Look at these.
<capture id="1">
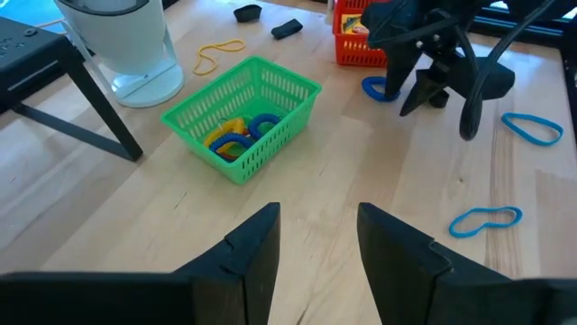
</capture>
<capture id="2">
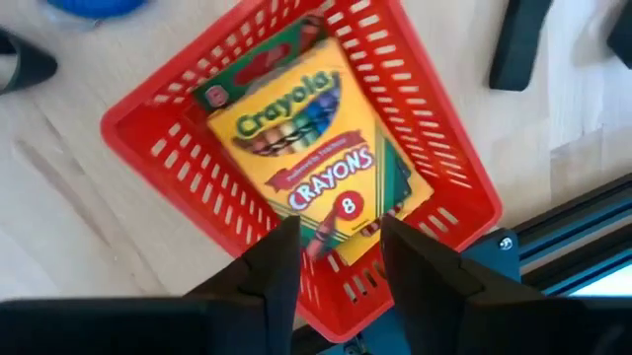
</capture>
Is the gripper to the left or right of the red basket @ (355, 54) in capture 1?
Left
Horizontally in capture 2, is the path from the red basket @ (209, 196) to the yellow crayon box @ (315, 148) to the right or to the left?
Right
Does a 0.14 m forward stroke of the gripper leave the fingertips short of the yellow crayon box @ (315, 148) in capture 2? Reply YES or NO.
NO
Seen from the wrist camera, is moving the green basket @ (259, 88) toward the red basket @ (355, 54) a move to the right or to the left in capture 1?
Right
